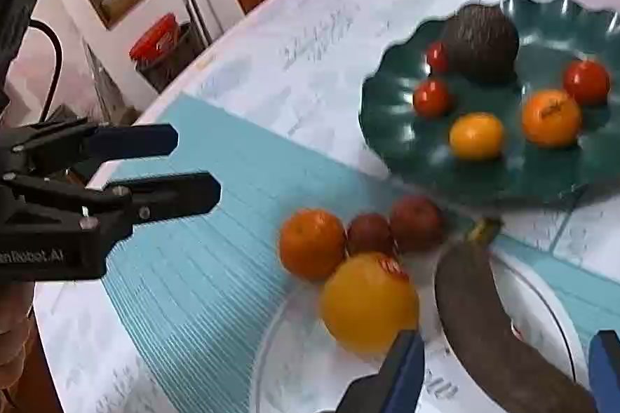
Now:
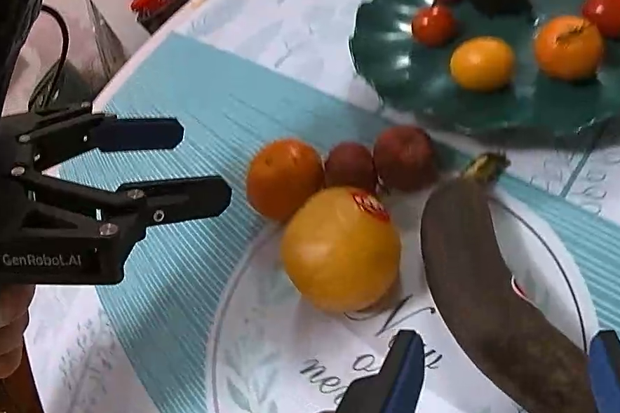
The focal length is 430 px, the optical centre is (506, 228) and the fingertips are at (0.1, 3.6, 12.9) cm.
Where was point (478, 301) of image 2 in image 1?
[484, 338]
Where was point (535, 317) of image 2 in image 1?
[532, 354]
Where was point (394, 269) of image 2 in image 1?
[414, 319]
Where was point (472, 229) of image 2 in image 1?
[475, 278]
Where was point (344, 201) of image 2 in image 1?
[369, 264]
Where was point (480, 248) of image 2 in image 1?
[483, 294]
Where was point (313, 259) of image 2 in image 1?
[349, 314]
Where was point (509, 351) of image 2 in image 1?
[512, 380]
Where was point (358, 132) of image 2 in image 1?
[372, 201]
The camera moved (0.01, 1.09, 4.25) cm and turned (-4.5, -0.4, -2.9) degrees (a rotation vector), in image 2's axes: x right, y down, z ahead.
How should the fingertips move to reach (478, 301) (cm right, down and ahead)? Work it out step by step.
Same point in image 1: (484, 338)
Lens distortion: small
With the camera's turn undone = (484, 338) rotated by (4.5, 0.4, 2.9) degrees = (483, 301)
Shift in x = 483 - 478 = 5 px, too small to triangulate
Depth by eye ~ 15.9 cm
Right of the camera = (x - centre x) * depth / focal length = (478 - 506) * 15.9 / 430 = -1.0 cm
Down from the camera = (y - centre y) * depth / focal length = (301 - 228) * 15.9 / 430 = 2.7 cm
From the fingertips = (right, down, depth) - fingertips = (-1.0, 2.7, 15.9) - (0.1, 3.6, 12.9) = (-1.1, -0.9, 3.0) cm
Would the fingertips close on that exact spot? no
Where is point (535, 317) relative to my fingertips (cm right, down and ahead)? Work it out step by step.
Same point in image 1: (532, 354)
Lens distortion: small
With the camera's turn undone = (532, 354) rotated by (4.5, 0.4, 2.9) degrees = (529, 319)
Shift in x = 529 - 535 = -6 px, too small to triangulate
Depth by eye ~ 15.8 cm
Right of the camera = (x - centre x) * depth / focal length = (535 - 506) * 15.8 / 430 = 1.1 cm
Down from the camera = (y - centre y) * depth / focal length = (317 - 228) * 15.8 / 430 = 3.3 cm
From the fingertips = (right, down, depth) - fingertips = (1.1, 3.3, 15.8) - (0.1, 3.6, 12.9) = (1.0, -0.3, 2.9) cm
Would the fingertips close on that exact spot? no
